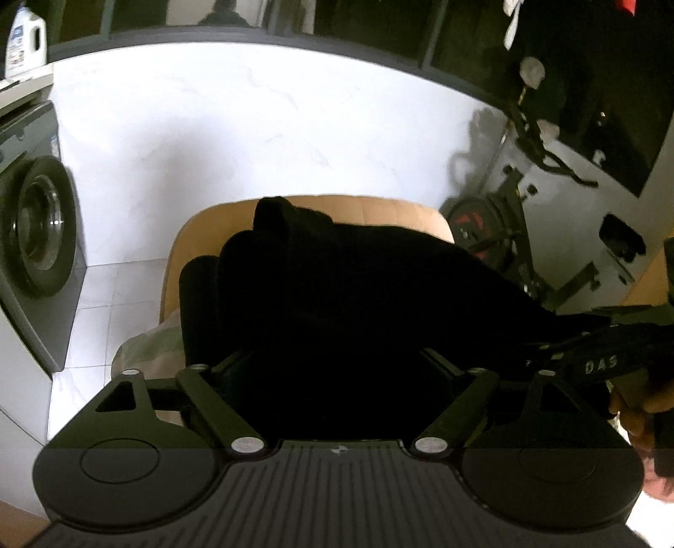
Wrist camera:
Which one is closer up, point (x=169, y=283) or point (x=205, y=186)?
Point (x=169, y=283).
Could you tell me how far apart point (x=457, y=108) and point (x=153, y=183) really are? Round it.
1.6 metres.
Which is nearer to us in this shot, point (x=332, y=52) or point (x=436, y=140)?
Point (x=332, y=52).
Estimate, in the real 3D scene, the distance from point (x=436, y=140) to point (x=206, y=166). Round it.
1.2 metres.
